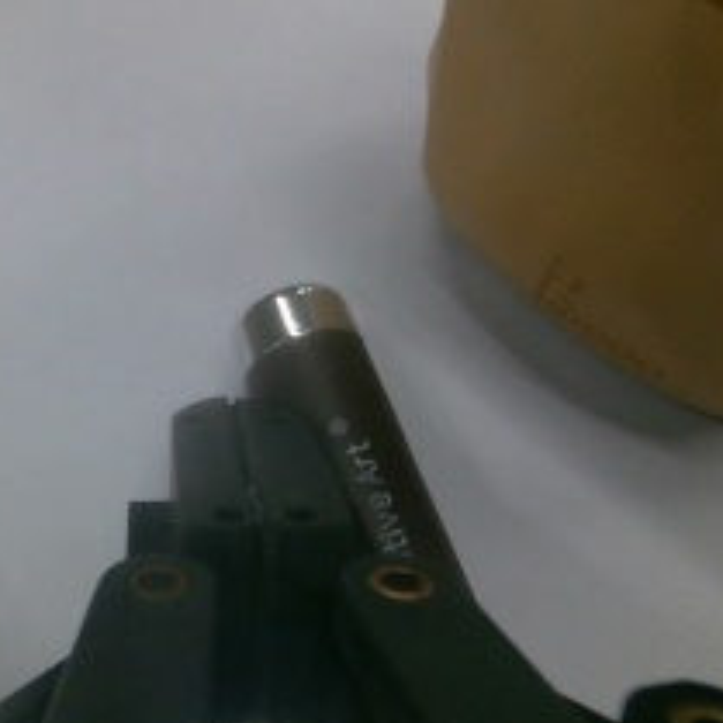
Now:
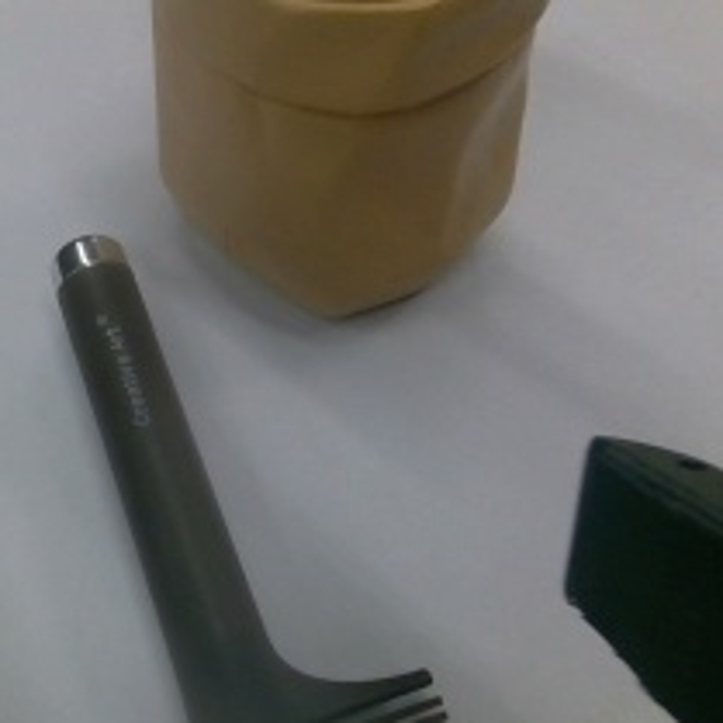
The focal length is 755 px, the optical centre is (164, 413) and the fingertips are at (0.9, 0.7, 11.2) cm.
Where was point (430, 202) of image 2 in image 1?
out of view
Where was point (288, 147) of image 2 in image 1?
out of view
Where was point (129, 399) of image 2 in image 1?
[389, 552]
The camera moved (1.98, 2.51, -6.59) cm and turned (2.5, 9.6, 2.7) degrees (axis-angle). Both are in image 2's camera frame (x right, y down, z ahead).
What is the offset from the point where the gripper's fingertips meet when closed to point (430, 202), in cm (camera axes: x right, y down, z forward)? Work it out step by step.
Match in image 1: out of view, so can't triangulate
Depth ≈ 15.2 cm
Right of the camera = (x − centre x) × depth ÷ focal length = (430 − 164) × 15.2 ÷ 755 = 5.4 cm
Down from the camera = (y − centre y) × depth ÷ focal length = (202 − 413) × 15.2 ÷ 755 = -4.2 cm
From the fingertips = (right, down, depth) − fingertips = (5.4, -4.2, 15.2) − (0.9, 0.7, 11.2) = (4.5, -4.9, 4.0) cm
Between the fingers? no
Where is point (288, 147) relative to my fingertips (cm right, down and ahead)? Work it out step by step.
Match in image 1: out of view, so can't triangulate
Depth ≈ 14.2 cm
Right of the camera = (x − centre x) × depth ÷ focal length = (288 − 164) × 14.2 ÷ 755 = 2.3 cm
Down from the camera = (y − centre y) × depth ÷ focal length = (147 − 413) × 14.2 ÷ 755 = -5.0 cm
From the fingertips = (right, down, depth) − fingertips = (2.3, -5.0, 14.2) − (0.9, 0.7, 11.2) = (1.4, -5.7, 3.0) cm
Between the fingers? no
